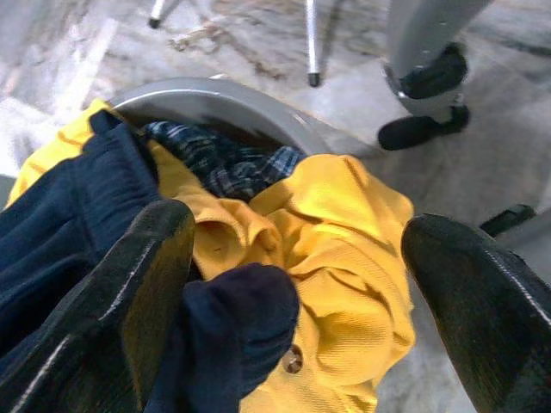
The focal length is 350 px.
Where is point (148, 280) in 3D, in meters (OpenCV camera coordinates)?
(-0.025, 0.014, 0.067)

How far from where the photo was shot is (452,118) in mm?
741

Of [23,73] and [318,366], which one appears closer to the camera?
[318,366]

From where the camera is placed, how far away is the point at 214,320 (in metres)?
0.103

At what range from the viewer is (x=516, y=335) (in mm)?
61

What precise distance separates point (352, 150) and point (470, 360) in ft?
2.556

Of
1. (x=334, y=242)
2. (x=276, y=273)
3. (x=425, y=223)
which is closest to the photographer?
(x=425, y=223)

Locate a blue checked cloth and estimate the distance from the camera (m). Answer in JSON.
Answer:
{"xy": [225, 159], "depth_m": 0.294}

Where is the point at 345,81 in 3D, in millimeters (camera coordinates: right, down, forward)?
(168, -308, 848)

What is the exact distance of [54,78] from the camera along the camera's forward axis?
115.2 cm

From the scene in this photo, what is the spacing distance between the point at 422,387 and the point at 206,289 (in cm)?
76.3

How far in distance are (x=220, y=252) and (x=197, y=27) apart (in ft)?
3.280

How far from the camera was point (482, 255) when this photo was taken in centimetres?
7.0

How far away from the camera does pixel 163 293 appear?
7.7 cm

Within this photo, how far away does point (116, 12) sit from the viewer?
1106mm

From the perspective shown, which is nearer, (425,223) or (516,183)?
(425,223)

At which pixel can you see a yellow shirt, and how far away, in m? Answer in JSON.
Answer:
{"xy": [345, 292], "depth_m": 0.181}

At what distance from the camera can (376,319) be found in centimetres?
17.9

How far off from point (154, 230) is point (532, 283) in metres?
0.077
